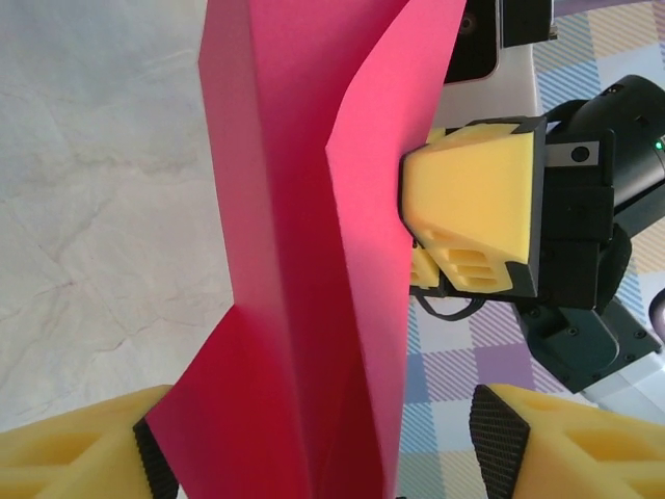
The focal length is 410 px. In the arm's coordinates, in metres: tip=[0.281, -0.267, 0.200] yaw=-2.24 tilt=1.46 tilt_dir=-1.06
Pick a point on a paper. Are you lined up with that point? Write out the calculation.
Paper: at (315, 330)
Spot straight below the gripper: (330, 405)
Gap right in the image ≈ -0.021 m
Gap up in the image ≈ 0.007 m
Image right, in the arm's axes = (cos(yaw), sin(yaw)) = (cos(-2.24), sin(-2.24)) = (-0.620, -0.784)
Image up, in the arm's axes = (-sin(yaw), cos(yaw)) = (0.784, -0.620)
Move = gap right * image right + gap up * image up = -0.021 * (-0.620, -0.784) + 0.007 * (0.784, -0.620) = (0.019, 0.012) m
Goal = tip + move = (0.281, -0.267) + (0.019, 0.012) = (0.300, -0.255) m
Distance to move = sqrt(0.019^2 + 0.012^2) = 0.022 m
Lined up (within 0.02 m)? 0.022 >= 0.02, so no
